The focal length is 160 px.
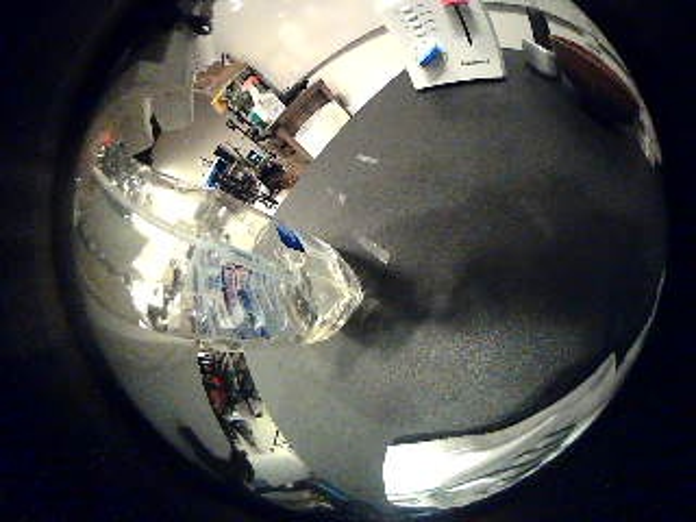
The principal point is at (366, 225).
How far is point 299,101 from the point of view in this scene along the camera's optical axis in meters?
0.732

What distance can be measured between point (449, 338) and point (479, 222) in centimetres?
8.6

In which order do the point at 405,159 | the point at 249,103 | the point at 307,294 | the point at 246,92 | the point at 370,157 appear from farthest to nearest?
the point at 249,103 → the point at 246,92 → the point at 370,157 → the point at 405,159 → the point at 307,294

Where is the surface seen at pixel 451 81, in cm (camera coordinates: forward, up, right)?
(19.3, 22.5, 13.2)

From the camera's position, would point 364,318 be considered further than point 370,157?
No

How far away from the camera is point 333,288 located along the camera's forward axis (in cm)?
9.1

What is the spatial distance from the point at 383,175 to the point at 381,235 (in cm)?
7.6

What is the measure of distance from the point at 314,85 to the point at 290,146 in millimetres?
384

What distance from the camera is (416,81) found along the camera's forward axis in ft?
0.721

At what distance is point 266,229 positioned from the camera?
8.2 cm

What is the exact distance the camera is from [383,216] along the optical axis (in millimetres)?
160

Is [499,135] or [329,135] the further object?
[329,135]

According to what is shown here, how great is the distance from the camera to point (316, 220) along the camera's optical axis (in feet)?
0.698

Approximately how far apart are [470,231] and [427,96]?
0.794 ft

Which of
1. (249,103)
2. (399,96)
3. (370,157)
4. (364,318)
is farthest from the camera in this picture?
(249,103)

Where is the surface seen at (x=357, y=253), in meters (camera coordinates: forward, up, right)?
(0.156, -0.032, -0.011)

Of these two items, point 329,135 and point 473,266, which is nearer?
point 473,266

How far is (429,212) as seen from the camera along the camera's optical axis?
0.137m

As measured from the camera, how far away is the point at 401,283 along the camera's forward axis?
12.2cm

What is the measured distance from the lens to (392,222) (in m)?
0.151

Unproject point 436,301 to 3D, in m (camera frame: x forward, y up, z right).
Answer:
(0.103, -0.057, 0.047)

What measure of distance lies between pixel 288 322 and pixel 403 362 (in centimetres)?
8.7

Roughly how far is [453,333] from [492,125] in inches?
8.19
